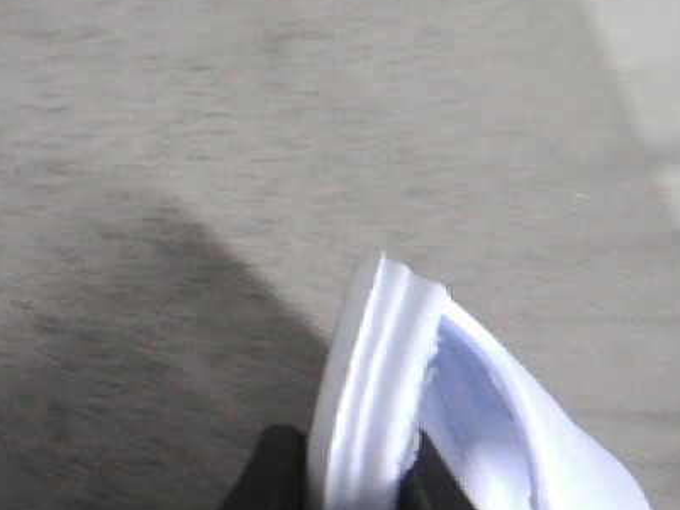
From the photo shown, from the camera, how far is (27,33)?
0.18 metres

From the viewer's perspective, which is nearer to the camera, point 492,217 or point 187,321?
point 187,321

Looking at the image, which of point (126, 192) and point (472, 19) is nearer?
point (126, 192)

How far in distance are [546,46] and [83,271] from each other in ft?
1.01

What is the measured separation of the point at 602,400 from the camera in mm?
454

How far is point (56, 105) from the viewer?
0.618 ft

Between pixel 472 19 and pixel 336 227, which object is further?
pixel 472 19

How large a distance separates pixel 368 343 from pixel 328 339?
16.0 cm

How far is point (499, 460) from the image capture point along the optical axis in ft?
0.47

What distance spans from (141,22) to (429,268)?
15.0cm

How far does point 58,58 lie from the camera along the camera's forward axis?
190 millimetres

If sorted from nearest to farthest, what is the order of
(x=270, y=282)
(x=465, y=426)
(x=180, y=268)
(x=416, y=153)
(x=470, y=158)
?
(x=465, y=426) < (x=180, y=268) < (x=270, y=282) < (x=416, y=153) < (x=470, y=158)

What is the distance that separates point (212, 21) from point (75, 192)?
0.228 feet

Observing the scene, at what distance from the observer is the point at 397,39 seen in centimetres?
31.1

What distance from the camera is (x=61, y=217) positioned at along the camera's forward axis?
0.19m

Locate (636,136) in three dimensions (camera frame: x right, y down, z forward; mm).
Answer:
(194, -78, 548)

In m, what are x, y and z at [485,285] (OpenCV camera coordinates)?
(0.062, 0.013, 0.354)

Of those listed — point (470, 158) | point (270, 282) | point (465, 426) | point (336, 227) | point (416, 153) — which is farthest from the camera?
point (470, 158)

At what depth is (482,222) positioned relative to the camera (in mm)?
356

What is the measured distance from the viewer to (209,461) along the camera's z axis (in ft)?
0.71

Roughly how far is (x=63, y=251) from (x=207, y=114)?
61mm

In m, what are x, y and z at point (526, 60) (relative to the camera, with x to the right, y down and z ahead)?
(0.091, -0.095, 0.407)

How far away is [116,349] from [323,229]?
8.9 centimetres
